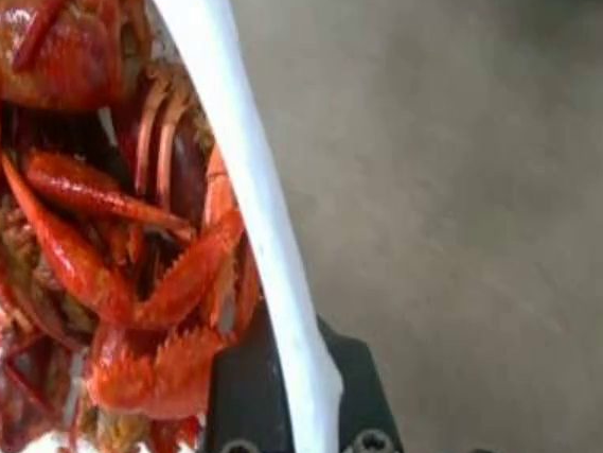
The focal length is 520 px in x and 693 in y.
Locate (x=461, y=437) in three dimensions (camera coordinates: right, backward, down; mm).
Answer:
(257, -848, 258)

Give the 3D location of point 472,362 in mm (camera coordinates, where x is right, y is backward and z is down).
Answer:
(270, -848, 165)

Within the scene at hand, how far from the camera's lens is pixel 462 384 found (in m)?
0.85

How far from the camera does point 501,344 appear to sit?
2.738ft

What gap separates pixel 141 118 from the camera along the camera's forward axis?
0.15m

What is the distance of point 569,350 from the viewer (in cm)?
80.4

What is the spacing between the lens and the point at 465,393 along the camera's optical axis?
84.9cm

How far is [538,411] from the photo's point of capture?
2.711 ft

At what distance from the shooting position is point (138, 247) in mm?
144

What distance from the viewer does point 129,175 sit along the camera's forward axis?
5.84 inches

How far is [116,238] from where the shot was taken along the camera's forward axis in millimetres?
144
